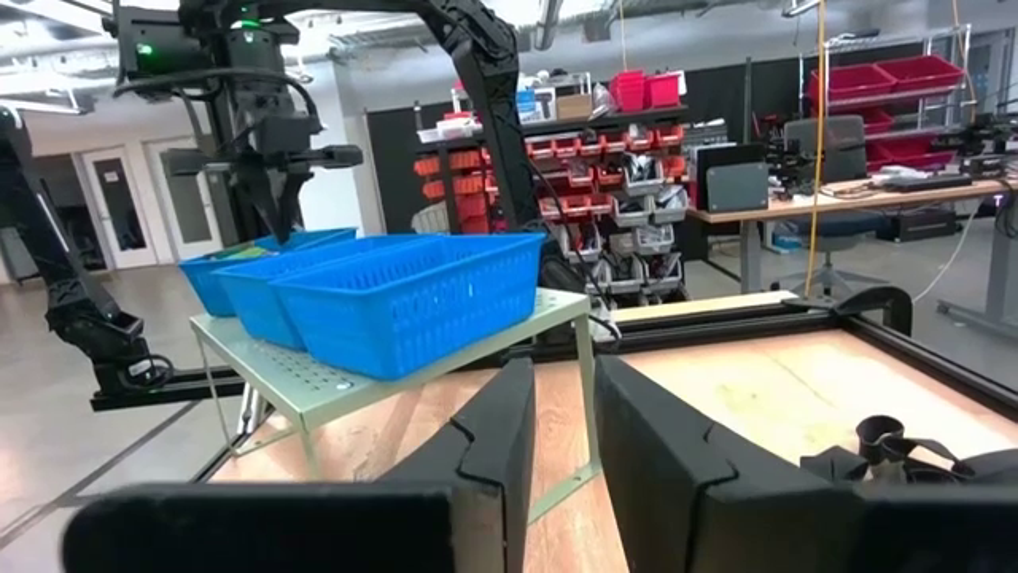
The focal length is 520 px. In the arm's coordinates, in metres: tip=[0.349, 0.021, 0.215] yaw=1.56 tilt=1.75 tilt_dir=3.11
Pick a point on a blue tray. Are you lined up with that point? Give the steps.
Blue tray: at (393, 307)
Going straight down, the gripper lands: below the picture
Error right in the picture ≈ -0.073 m
Error up in the picture ≈ 0.154 m
Picture right, in the arm's axes = (cos(yaw), sin(yaw)) = (cos(1.56), sin(1.56)) = (0.011, 1.000)
Picture up, in the arm's axes = (-sin(yaw), cos(yaw)) = (-1.000, 0.011)
Move = error right × picture right + error up × picture up = -0.073 × (0.011, 1.000) + 0.154 × (-1.000, 0.011) = (-0.155, -0.071) m
Target = tip + move = (0.349, 0.021) + (-0.155, -0.071) = (0.194, -0.050) m
Length of the move = √((-0.155)² + (-0.071)²) = 0.170 m
Lined up (within 0.02 m)? 0.170 ≥ 0.02, so no
